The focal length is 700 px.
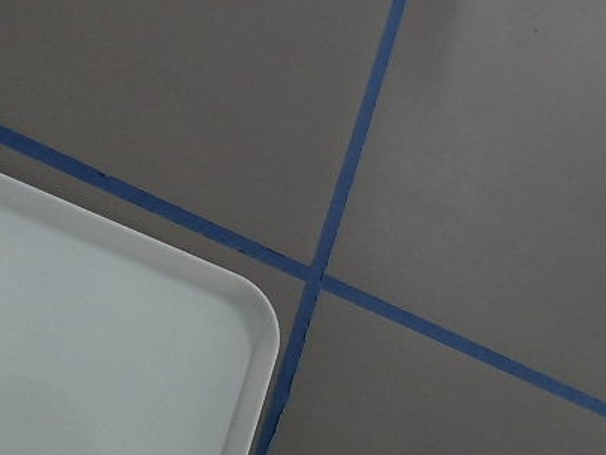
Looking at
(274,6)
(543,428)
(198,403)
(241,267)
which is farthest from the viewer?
(274,6)

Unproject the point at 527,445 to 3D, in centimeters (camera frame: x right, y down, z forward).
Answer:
(14.2, 13.8, 43.2)

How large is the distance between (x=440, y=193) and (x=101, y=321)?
0.794ft

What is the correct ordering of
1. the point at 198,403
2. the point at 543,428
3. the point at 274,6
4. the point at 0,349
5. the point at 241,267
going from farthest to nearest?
the point at 274,6
the point at 543,428
the point at 241,267
the point at 198,403
the point at 0,349

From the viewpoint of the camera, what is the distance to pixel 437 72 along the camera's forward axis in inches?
20.19

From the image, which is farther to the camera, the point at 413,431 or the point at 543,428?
the point at 543,428

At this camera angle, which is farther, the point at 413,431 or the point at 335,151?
the point at 335,151

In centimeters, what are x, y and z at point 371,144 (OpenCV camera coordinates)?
(4.6, -5.5, 46.5)

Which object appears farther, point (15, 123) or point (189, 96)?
point (189, 96)

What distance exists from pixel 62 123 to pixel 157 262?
0.093m

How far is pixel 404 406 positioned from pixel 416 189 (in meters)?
0.146

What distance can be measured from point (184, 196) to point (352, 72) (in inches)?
6.18

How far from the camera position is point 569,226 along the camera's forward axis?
515 mm

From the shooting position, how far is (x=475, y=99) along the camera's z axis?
519mm

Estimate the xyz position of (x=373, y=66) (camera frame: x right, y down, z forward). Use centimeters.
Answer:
(4.9, -11.1, 48.9)

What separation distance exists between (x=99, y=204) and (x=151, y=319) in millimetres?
69

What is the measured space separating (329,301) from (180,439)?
11.9 centimetres

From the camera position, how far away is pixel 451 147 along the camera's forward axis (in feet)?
1.618

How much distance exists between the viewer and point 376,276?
1.412 feet

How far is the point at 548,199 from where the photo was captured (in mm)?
515

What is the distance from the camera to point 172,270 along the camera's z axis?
37.4cm

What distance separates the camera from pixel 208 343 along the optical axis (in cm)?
37.0

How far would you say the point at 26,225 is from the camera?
1.159ft
